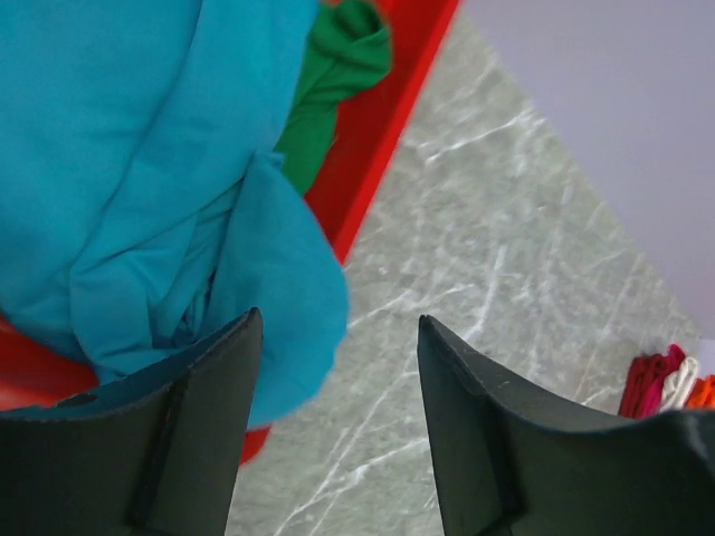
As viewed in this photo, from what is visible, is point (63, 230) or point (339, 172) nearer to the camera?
point (63, 230)

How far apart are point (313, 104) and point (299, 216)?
4.39 inches

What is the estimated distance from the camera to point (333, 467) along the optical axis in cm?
36.9

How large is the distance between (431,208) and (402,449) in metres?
0.232

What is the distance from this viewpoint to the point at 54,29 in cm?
19.7

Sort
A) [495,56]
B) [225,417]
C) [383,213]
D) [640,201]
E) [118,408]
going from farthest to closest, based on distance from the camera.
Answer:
[640,201], [495,56], [383,213], [225,417], [118,408]

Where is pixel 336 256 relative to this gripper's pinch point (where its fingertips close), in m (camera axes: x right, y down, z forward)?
(-0.006, -0.027, 0.122)

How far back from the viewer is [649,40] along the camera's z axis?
1.284ft

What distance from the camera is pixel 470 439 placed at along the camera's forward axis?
0.082 m

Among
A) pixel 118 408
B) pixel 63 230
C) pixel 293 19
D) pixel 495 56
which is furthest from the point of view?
pixel 495 56

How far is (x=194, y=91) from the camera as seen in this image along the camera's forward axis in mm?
231

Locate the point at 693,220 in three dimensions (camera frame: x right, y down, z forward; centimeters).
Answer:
(45.4, -6.8, 58.1)

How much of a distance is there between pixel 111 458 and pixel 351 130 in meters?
0.291

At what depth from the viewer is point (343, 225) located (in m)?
0.273

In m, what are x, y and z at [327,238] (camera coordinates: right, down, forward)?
(-0.018, -0.021, 0.278)

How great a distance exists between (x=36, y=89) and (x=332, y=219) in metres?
0.165

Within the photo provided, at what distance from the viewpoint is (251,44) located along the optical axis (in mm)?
248

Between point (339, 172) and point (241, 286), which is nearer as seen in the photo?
point (241, 286)

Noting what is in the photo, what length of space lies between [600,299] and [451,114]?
0.374 meters

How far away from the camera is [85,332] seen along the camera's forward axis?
23.1cm

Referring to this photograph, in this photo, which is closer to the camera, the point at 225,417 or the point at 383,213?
the point at 225,417

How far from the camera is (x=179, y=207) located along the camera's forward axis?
249 mm

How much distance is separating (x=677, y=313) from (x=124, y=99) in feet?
3.025

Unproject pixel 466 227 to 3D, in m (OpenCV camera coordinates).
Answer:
(0.114, -0.045, 0.450)

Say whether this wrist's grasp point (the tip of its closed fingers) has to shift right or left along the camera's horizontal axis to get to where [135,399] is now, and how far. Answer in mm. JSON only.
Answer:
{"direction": "left", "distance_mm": 33}

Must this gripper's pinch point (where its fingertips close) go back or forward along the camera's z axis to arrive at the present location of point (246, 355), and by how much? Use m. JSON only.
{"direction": "back", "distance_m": 0.019}

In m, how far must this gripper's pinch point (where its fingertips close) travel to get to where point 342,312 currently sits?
0.106
